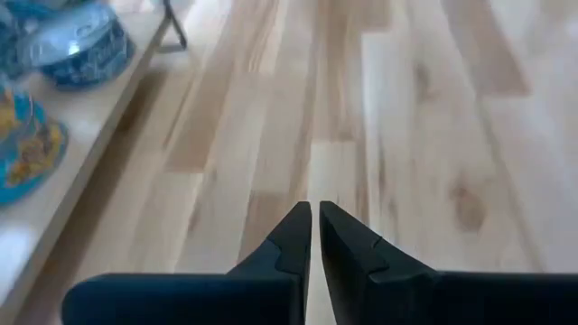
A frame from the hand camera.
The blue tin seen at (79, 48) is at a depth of 23.6 cm.
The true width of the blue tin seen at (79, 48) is 7.5 cm.
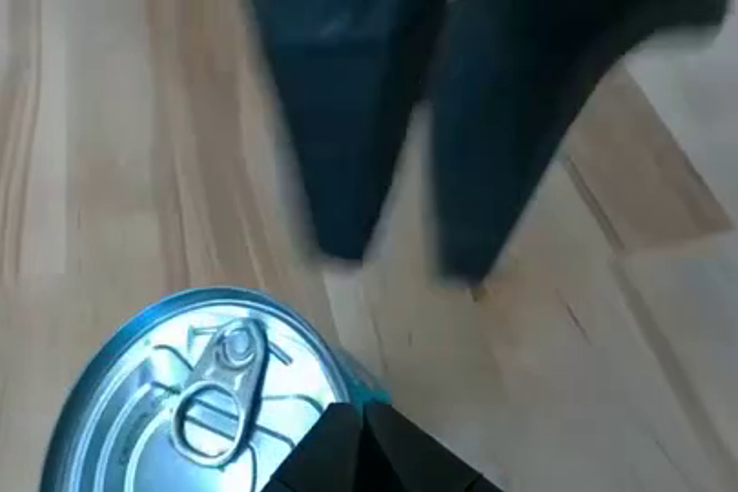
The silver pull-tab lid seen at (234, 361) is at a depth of 12.8 cm.
